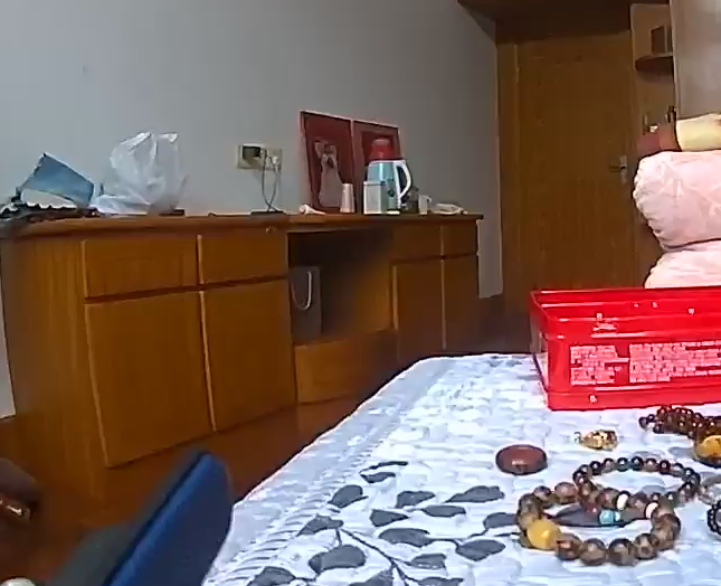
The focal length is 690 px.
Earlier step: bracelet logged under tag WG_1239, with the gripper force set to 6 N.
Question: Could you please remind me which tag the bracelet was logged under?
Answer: The bracelet was logged under tag WG_1239.

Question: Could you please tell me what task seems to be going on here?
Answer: Someone seems to be sorting or tidying beaded jewellery on the bed.

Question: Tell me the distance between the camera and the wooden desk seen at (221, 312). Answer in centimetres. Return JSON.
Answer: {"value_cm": 193}

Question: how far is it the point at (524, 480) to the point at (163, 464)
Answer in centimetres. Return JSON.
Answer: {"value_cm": 151}

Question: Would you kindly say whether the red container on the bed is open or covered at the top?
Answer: The red container appears to be open at the top.

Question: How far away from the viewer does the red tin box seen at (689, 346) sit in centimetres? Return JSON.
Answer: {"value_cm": 46}

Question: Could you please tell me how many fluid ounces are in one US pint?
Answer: 16 US fluid ounces.

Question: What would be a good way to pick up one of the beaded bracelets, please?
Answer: Grip it gently by a few beads.

